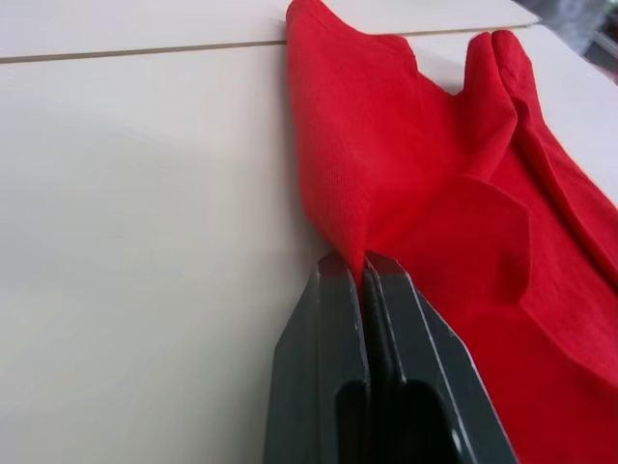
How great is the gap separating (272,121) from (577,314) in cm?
11.8

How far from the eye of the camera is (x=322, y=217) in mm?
89

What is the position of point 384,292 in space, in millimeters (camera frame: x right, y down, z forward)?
(14, 11, 69)

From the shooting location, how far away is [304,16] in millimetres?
161

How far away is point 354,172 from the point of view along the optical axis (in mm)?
94

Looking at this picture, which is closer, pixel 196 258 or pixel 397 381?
pixel 397 381

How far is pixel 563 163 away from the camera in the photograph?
0.173 metres

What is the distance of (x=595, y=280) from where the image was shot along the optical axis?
0.448 feet

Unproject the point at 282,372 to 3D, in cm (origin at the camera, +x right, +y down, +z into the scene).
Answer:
(-0.4, 2.2, 6.0)

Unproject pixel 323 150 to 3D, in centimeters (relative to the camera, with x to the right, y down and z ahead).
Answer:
(0.4, -2.1, 9.8)

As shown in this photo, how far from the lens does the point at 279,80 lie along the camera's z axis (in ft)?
0.525

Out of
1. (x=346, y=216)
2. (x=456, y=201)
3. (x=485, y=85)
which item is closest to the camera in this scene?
(x=346, y=216)

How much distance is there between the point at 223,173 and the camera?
11.2cm

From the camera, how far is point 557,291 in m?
0.118

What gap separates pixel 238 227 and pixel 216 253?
10 millimetres

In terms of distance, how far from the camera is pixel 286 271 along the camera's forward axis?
0.099 m

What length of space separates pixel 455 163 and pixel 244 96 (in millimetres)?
87

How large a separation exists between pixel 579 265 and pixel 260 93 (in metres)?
0.137

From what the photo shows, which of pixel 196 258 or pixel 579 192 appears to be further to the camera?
pixel 579 192

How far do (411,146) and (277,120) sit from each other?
0.171 feet

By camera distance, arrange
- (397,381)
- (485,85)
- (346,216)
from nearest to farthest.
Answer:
1. (397,381)
2. (346,216)
3. (485,85)

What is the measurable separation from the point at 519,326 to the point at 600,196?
0.110m
